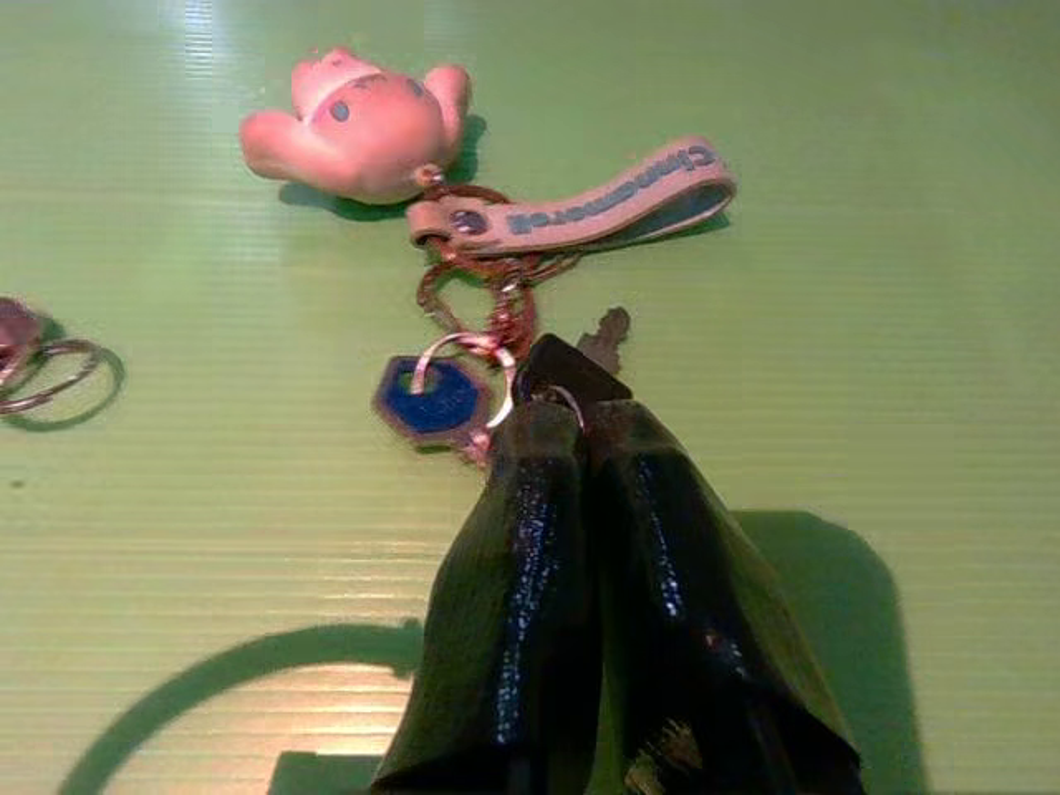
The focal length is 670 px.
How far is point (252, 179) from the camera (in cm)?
16.2
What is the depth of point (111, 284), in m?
0.14
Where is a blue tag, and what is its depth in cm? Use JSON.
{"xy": [428, 399], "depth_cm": 12.5}
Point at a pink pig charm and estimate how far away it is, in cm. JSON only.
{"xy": [356, 131], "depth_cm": 13.9}
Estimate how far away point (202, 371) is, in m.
0.13
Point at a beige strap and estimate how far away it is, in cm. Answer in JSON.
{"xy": [597, 197], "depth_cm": 14.8}
